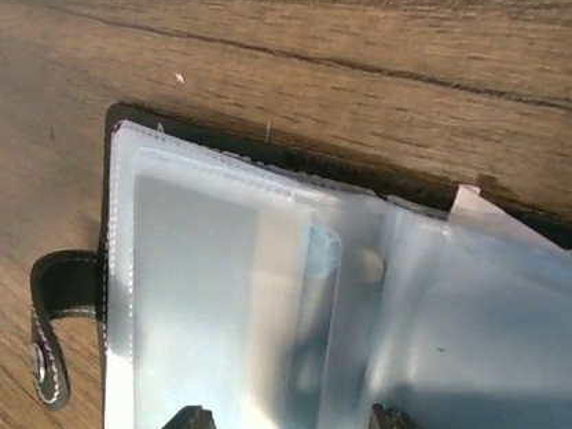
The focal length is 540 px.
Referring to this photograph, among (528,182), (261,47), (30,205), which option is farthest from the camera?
(30,205)

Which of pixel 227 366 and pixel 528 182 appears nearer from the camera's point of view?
pixel 528 182

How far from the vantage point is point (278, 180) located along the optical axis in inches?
3.81

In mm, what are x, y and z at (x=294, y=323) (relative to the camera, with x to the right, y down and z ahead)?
(2, 20, 97)

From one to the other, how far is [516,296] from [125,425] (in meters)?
0.111

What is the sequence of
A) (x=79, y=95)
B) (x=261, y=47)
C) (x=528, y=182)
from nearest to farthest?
(x=528, y=182) → (x=261, y=47) → (x=79, y=95)

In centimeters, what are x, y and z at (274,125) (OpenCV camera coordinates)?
(-0.2, -1.7, 10.6)

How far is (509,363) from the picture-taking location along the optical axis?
2.92 inches

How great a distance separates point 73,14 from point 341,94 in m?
0.085

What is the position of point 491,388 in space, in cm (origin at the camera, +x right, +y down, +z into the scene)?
(3.0, 2.5, 7.6)

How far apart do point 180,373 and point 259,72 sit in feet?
0.223

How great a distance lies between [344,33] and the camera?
0.094 metres

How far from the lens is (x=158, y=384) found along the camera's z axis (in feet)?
0.415

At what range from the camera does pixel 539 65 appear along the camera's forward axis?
76 millimetres

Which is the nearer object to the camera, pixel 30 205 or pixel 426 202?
pixel 426 202

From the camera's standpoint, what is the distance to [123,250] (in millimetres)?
128

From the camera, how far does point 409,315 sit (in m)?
0.083

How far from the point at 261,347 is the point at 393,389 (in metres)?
0.028

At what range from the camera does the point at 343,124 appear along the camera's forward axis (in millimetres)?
97

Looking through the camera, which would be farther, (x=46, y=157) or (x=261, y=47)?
(x=46, y=157)

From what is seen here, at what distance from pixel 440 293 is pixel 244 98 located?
0.056 metres

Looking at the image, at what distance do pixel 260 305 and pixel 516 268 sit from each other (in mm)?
47

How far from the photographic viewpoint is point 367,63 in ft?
0.302
